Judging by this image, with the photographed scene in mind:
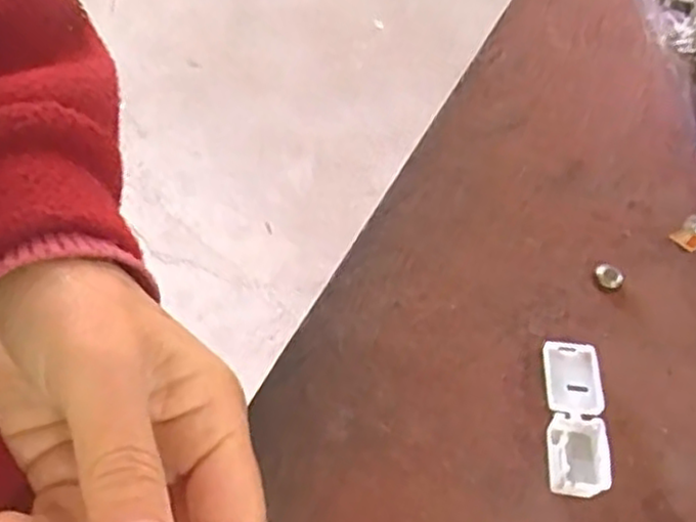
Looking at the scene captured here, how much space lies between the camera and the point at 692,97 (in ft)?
1.19

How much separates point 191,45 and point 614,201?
1.15m

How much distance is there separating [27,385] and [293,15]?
1.27 m

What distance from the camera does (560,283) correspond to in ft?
1.00

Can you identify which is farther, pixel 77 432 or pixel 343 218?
pixel 343 218

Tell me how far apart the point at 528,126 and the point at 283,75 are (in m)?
1.05

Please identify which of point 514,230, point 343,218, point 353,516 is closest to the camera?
point 353,516

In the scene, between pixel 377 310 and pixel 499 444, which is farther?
pixel 377 310

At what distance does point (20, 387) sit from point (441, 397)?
0.15 metres

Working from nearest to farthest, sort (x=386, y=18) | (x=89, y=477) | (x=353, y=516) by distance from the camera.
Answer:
(x=89, y=477)
(x=353, y=516)
(x=386, y=18)

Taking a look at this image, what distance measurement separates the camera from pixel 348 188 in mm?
1234

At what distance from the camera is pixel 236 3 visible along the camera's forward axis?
4.590 feet

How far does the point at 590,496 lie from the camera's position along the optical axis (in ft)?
0.84

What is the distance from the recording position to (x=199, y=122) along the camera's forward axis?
4.154 feet

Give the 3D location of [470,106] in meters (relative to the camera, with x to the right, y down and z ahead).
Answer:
(0.059, -0.075, 0.355)

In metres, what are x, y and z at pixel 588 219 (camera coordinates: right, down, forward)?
(0.106, -0.018, 0.324)

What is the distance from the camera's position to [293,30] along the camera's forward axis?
137.7 cm

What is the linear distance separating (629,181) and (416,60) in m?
1.08

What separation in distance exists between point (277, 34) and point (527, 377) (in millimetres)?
1199

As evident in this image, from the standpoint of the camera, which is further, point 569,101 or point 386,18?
point 386,18

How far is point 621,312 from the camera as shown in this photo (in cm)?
30.1

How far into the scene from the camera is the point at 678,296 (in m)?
0.31

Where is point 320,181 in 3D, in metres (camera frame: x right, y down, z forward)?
(-0.045, -0.134, 1.237)
